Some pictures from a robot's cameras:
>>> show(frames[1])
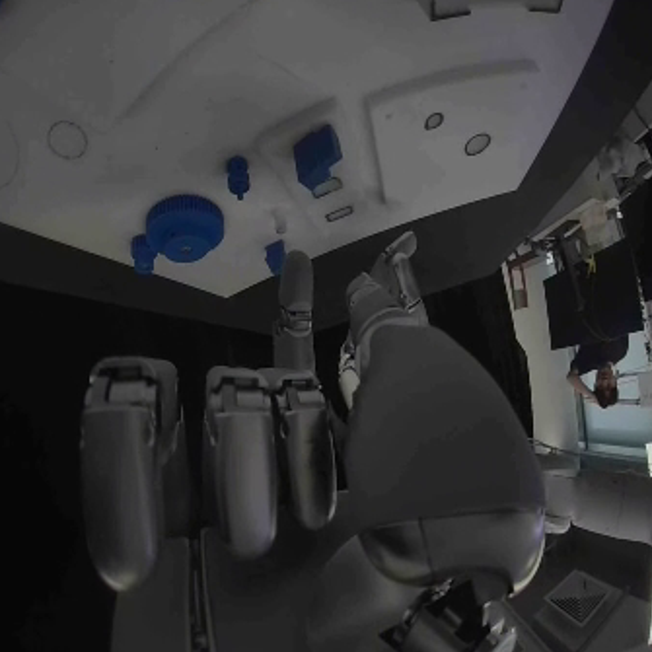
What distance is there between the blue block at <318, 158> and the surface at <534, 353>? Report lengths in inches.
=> About 154 inches
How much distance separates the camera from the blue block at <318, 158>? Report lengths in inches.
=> About 5 inches
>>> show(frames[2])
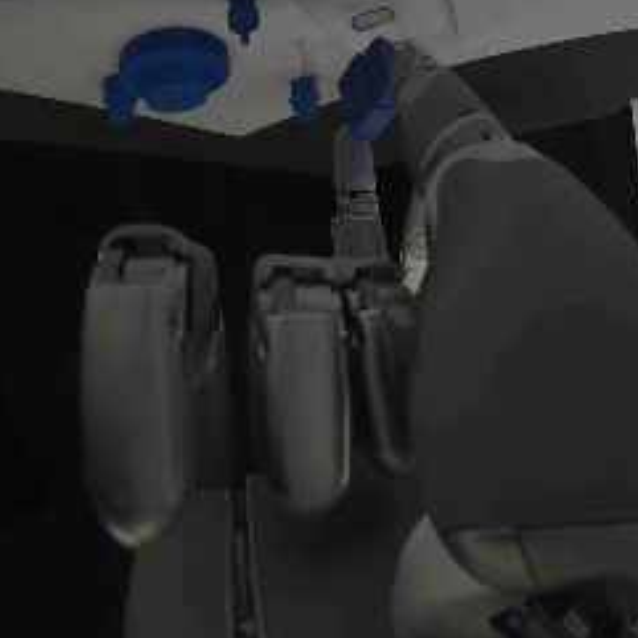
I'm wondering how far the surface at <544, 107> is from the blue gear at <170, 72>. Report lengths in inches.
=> About 19 inches
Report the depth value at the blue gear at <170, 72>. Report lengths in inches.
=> About 6 inches
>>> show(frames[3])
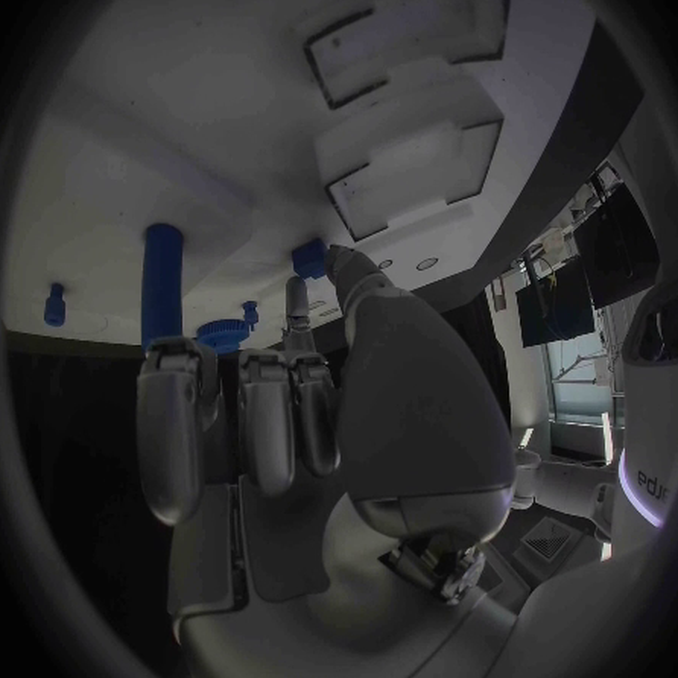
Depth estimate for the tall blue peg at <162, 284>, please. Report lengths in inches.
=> About 2 inches
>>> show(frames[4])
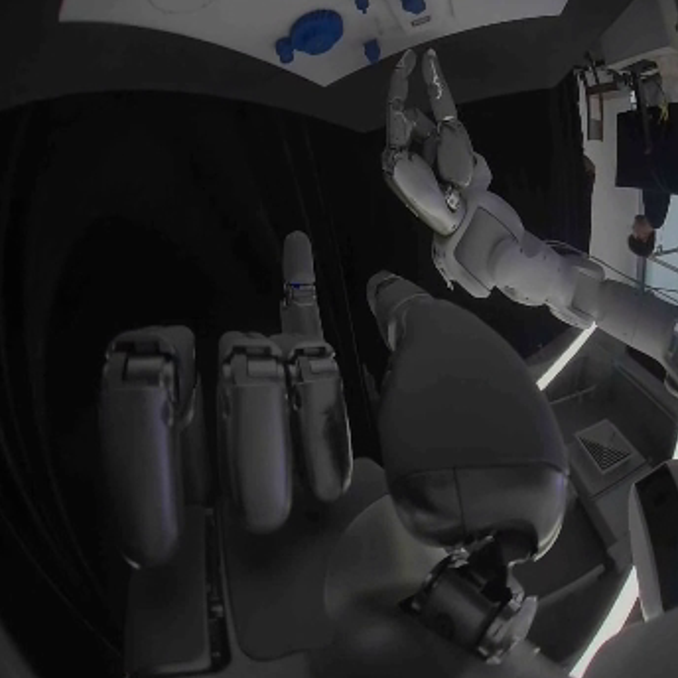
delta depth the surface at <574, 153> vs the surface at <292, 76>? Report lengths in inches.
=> About 33 inches
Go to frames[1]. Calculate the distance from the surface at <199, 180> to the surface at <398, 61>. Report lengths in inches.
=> About 5 inches
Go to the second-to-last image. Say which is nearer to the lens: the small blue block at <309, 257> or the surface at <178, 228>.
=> The surface at <178, 228>
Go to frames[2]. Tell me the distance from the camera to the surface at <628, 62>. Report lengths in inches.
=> About 9 inches
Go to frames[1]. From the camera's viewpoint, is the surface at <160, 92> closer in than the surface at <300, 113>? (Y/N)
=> Y
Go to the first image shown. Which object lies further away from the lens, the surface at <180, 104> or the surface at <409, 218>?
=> The surface at <409, 218>
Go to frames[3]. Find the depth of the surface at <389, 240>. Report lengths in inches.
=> About 5 inches
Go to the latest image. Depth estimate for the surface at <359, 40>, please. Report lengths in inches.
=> About 10 inches
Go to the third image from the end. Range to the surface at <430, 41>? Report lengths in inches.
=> About 7 inches
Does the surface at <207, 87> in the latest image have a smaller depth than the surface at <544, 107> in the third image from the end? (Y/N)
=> Y
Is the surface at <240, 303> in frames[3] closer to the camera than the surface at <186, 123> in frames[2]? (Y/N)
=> Y
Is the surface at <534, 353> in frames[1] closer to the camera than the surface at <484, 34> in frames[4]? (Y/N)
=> N
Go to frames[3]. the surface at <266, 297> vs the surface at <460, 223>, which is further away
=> The surface at <266, 297>
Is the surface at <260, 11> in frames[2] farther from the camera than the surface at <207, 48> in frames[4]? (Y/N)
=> N
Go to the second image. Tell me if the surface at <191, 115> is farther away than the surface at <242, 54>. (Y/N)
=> Y
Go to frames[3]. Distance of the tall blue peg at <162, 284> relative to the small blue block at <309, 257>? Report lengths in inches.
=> About 3 inches
